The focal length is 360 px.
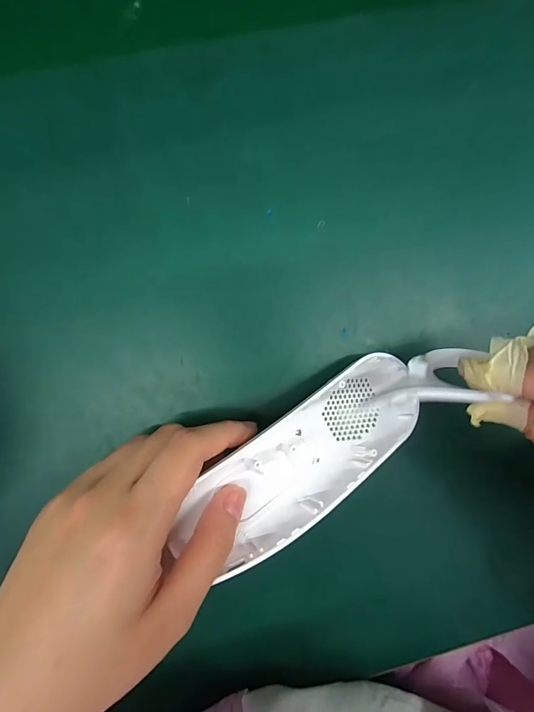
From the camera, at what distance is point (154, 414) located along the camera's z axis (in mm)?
211

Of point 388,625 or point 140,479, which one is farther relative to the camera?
point 388,625

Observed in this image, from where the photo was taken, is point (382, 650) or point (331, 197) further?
point (331, 197)

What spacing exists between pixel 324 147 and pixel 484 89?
138mm

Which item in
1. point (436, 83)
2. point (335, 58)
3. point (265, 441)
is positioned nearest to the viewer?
point (265, 441)

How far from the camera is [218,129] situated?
36.1 centimetres

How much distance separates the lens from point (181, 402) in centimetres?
21.2

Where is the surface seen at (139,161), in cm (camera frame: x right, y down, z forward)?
(-11.9, -18.1, 33.7)

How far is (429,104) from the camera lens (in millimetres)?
311

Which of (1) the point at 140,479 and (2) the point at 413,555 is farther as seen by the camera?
(2) the point at 413,555

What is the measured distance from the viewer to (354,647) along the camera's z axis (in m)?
0.229

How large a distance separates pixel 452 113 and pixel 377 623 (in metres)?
0.389

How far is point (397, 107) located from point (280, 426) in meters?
0.314

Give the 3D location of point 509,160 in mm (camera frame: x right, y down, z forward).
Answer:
(183, -147, 273)

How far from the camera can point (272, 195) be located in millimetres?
384

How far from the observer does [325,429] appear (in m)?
0.204

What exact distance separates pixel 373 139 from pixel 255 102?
0.122m

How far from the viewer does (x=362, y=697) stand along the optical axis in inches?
7.87

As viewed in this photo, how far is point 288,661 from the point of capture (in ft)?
0.723

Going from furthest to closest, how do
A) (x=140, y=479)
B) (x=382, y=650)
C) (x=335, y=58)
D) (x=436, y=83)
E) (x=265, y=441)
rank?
(x=335, y=58) > (x=436, y=83) > (x=382, y=650) > (x=265, y=441) > (x=140, y=479)

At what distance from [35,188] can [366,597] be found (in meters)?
0.377

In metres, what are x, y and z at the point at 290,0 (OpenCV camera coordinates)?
(0.021, -0.320, 0.326)

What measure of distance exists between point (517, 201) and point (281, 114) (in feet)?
0.760
